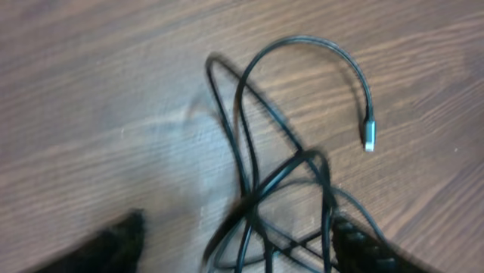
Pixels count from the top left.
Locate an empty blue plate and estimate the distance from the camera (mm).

Not in frame

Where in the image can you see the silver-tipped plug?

(367, 140)

